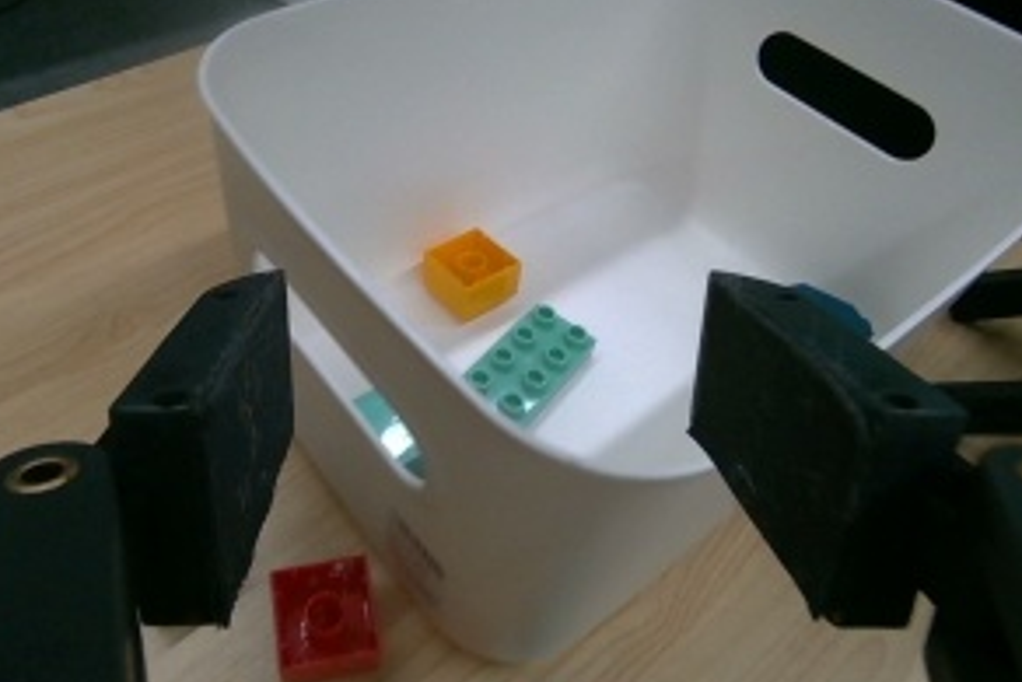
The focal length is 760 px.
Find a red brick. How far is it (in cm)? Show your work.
Position in the image: (327, 620)
Opposite edges: (277, 631), (377, 611)
Size in pixels = sqrt((377 - 277)^2 + (631 - 611)^2) = 102 px
True size: about 3.2 cm
Distance from the camera = focal length * true size / size in pixels = 760 * 3.2 / 102 = 23.8 cm
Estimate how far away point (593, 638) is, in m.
0.261
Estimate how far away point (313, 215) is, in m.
0.292
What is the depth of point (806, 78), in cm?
47.2
